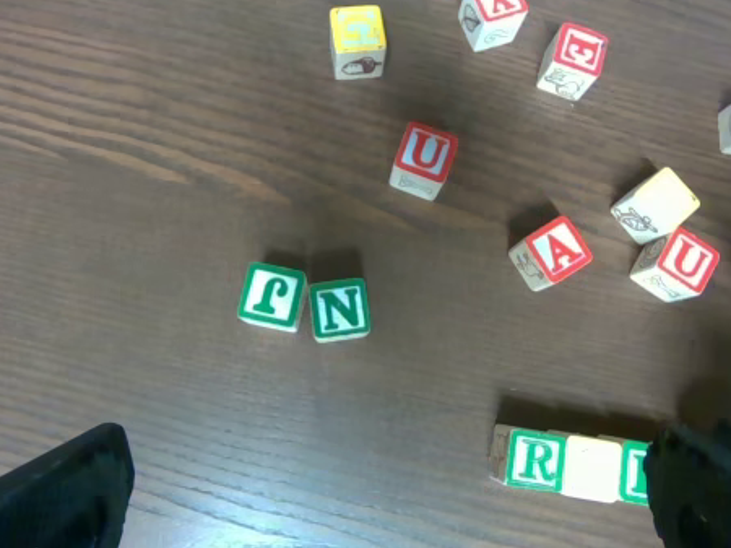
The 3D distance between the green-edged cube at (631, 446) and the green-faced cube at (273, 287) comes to 203 mm.
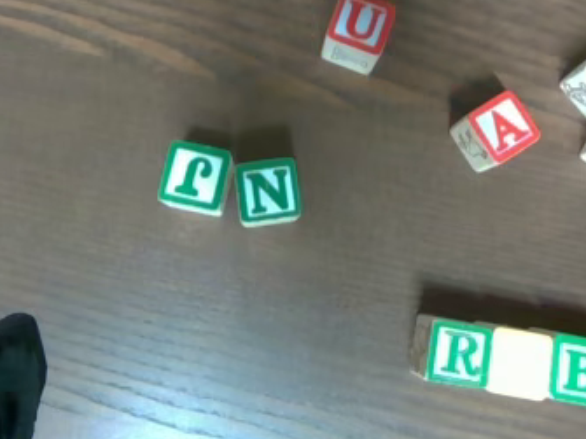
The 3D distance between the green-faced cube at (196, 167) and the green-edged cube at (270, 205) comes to 40 mm.
